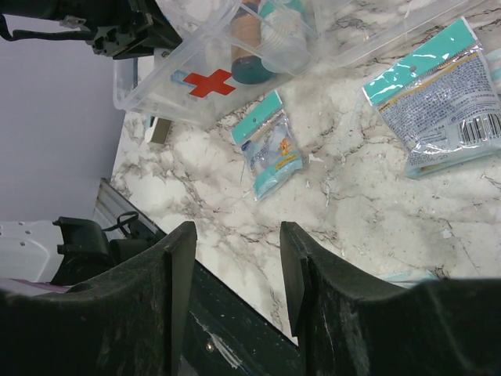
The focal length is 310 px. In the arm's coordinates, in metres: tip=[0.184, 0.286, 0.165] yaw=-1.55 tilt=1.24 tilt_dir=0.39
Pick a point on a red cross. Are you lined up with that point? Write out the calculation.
Red cross: at (210, 82)
Spot straight below the gripper: (372, 236)
Error right in the picture ≈ -0.129 m
Error up in the picture ≈ 0.164 m
Picture right, in the arm's axes = (cos(yaw), sin(yaw)) = (cos(-1.55), sin(-1.55)) = (0.021, -1.000)
Picture up, in the arm's axes = (-sin(yaw), cos(yaw)) = (1.000, 0.021)
Move = error right * picture right + error up * picture up = -0.129 * (0.021, -1.000) + 0.164 * (1.000, 0.021) = (0.161, 0.132) m
Goal = tip + move = (0.184, 0.286) + (0.161, 0.132) = (0.345, 0.418) m
Length of the move = sqrt(0.161^2 + 0.132^2) = 0.208 m
Lined up (within 0.02 m)? 0.208 >= 0.02, so no
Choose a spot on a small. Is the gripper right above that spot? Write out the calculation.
Small: at (270, 153)
Spot straight below the gripper: (372, 236)
Error right in the picture ≈ -0.094 m
Error up in the picture ≈ 0.089 m
Picture right, in the arm's axes = (cos(yaw), sin(yaw)) = (cos(-1.55), sin(-1.55)) = (0.021, -1.000)
Picture up, in the arm's axes = (-sin(yaw), cos(yaw)) = (1.000, 0.021)
Move = error right * picture right + error up * picture up = -0.094 * (0.021, -1.000) + 0.089 * (1.000, 0.021) = (0.087, 0.096) m
Goal = tip + move = (0.184, 0.286) + (0.087, 0.096) = (0.271, 0.382) m
Length of the move = sqrt(0.087^2 + 0.096^2) = 0.130 m
Lined up (within 0.02 m)? 0.130 >= 0.02, so no
